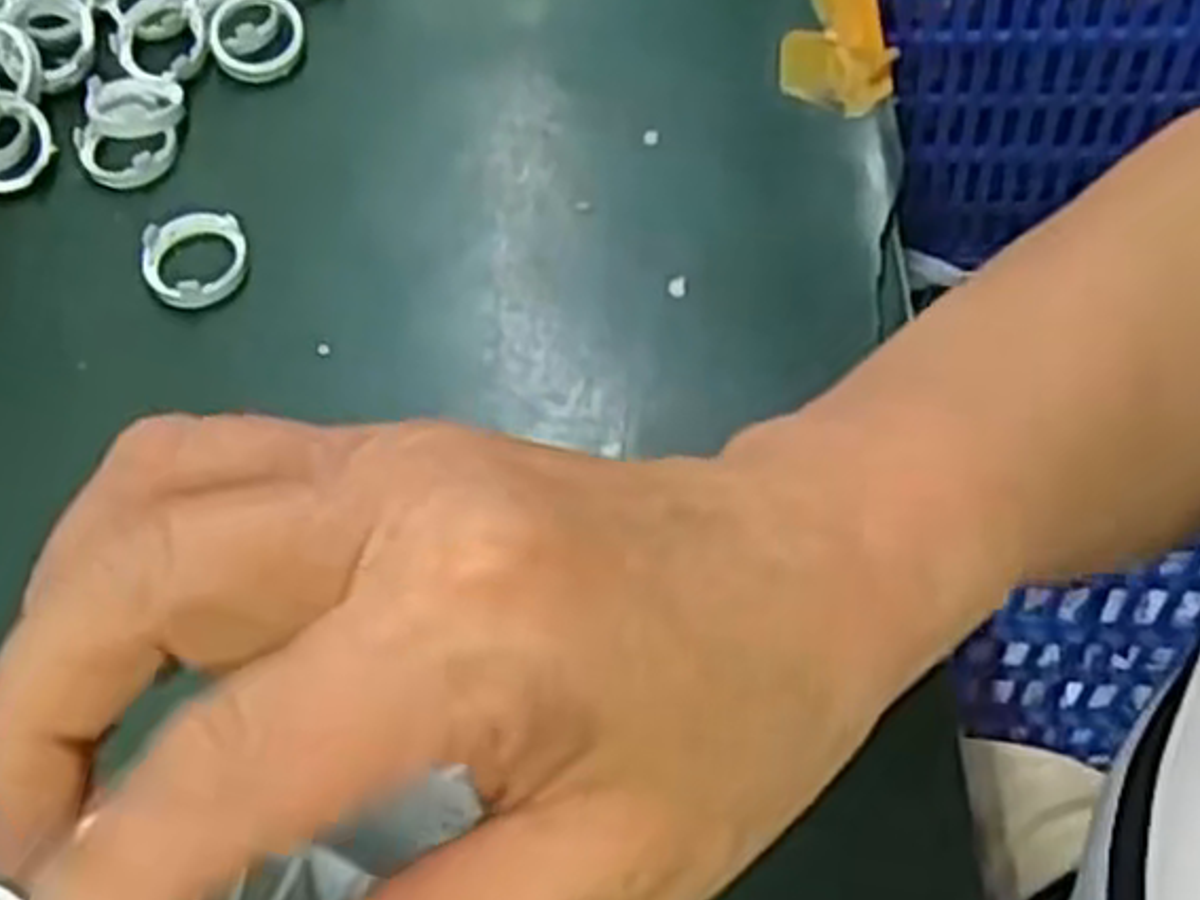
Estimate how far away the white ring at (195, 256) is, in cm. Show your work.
Edges: (139, 262), (250, 263)
Actual size ≈ 2.9 cm
Size in pixels = √((250 − 139)² + (263 − 262)²) = 111 px
Focal length ≈ 1520 px
Distance = focal length × actual size / size in pixels = 1520 × 2.9 / 111 = 39.7 cm
